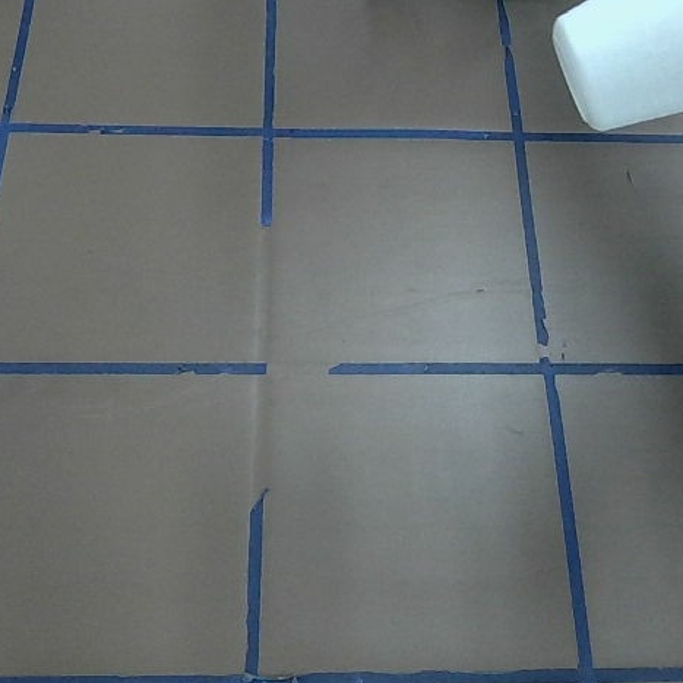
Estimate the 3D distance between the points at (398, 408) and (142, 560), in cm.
23.2
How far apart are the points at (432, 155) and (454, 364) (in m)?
0.213
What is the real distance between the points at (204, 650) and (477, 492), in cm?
23.9
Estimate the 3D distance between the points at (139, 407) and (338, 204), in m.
0.255
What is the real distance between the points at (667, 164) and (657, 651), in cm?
44.1
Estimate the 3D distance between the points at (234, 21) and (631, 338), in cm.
49.5
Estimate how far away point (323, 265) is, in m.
0.901
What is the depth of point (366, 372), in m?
0.854
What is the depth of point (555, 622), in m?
0.765
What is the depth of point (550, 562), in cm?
78.7
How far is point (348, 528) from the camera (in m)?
0.793
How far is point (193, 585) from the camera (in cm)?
76.7
